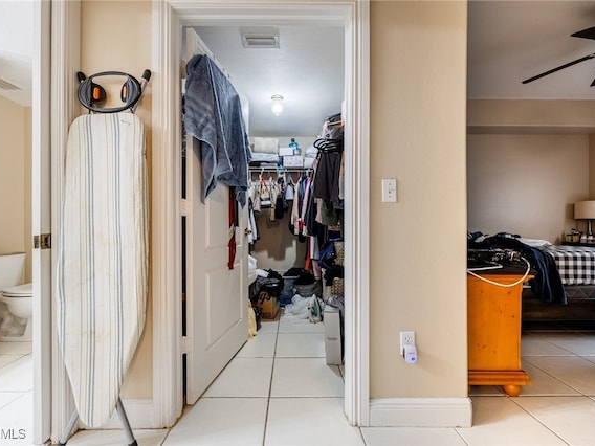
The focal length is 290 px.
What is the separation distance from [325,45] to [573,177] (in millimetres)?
4230

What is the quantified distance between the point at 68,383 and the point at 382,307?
5.04ft

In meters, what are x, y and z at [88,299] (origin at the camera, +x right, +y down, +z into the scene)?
(-0.96, 0.35, 1.32)

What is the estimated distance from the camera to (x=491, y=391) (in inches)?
70.5

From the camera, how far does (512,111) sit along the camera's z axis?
3.76 metres

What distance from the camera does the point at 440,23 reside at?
58.2 inches

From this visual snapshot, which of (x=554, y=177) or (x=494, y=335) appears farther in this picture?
(x=554, y=177)

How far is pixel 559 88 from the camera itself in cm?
345

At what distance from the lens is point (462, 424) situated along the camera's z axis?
146 cm

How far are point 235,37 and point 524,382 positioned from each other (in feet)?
9.53

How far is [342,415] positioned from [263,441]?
0.43 m

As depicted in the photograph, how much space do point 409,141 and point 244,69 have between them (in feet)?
5.99

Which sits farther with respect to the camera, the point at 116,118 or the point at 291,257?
the point at 291,257

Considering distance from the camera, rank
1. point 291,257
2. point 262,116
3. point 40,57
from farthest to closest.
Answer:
point 291,257, point 262,116, point 40,57

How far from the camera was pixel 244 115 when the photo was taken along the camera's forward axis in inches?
95.7

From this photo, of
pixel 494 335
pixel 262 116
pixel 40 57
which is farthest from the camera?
pixel 262 116

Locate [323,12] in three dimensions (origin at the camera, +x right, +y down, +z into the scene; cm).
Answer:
(13, -105, 146)

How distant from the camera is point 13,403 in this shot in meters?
1.57

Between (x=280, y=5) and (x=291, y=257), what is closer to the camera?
(x=280, y=5)

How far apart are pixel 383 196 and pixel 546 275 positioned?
62.3 inches

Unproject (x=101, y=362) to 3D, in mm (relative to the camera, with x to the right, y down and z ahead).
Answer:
(-891, 633, 1305)

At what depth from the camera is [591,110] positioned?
3787 millimetres

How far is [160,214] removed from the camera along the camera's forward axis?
4.68ft
